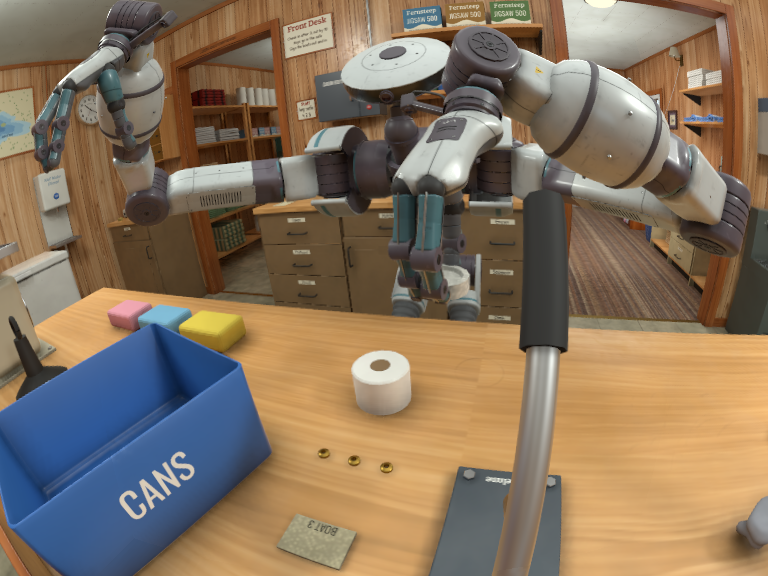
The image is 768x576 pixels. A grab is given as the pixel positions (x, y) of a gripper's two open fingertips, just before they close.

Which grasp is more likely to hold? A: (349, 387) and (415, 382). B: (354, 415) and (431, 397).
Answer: A

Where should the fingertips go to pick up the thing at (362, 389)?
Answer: [[345, 390], [418, 382]]

